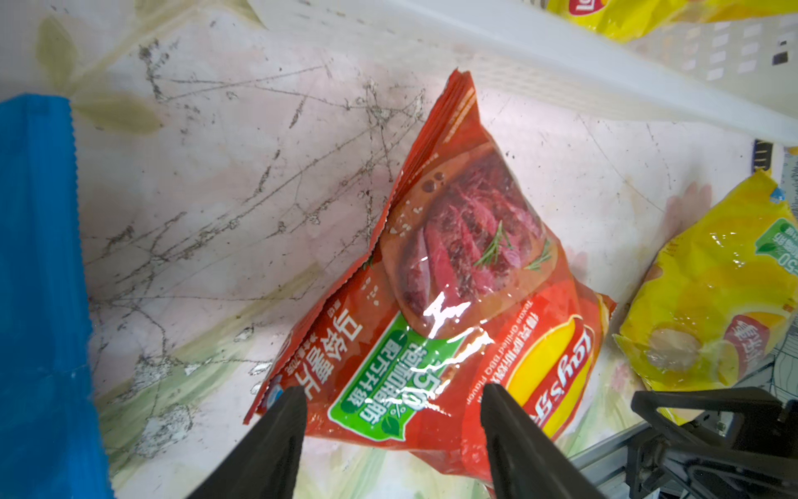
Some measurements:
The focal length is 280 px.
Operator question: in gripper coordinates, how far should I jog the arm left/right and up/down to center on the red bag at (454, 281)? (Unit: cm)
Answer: You'd move 2.5 cm right and 2.0 cm up.
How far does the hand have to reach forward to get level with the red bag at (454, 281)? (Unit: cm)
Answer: Something like 3.8 cm.
